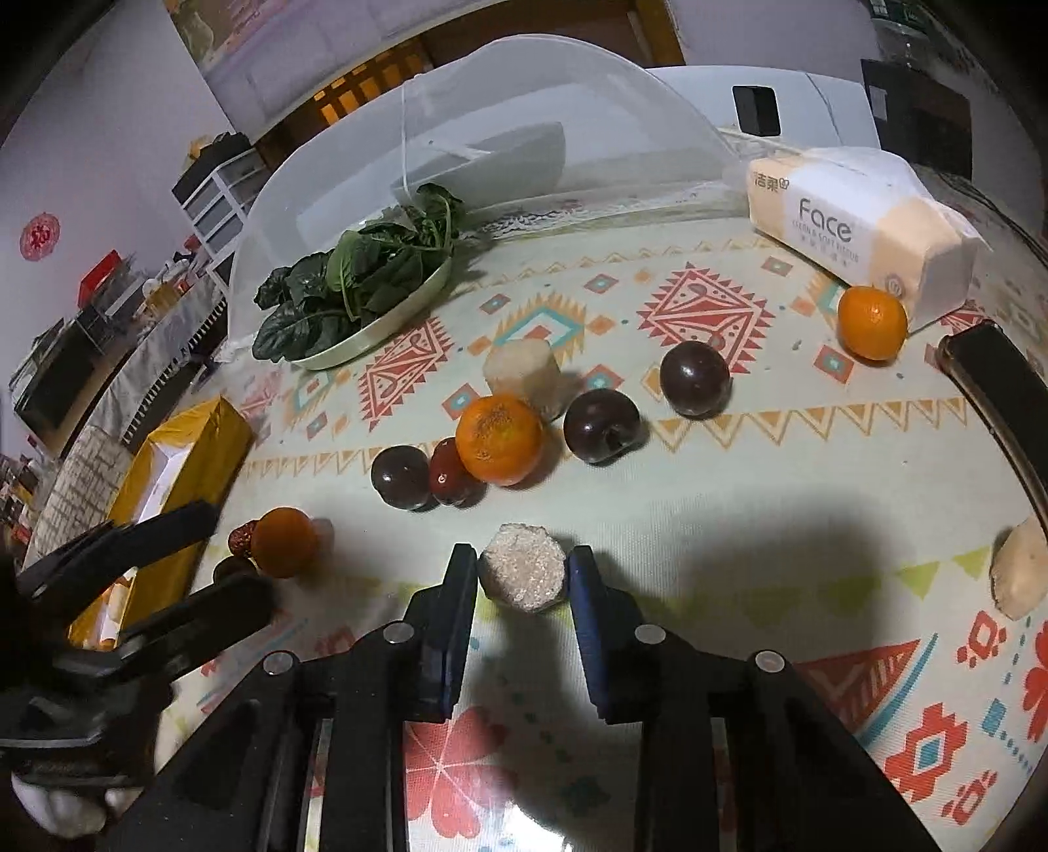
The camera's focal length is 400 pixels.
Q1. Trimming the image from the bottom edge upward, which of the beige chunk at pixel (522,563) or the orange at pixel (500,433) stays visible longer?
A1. the orange

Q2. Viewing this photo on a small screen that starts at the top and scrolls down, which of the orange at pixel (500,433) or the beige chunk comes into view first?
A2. the orange

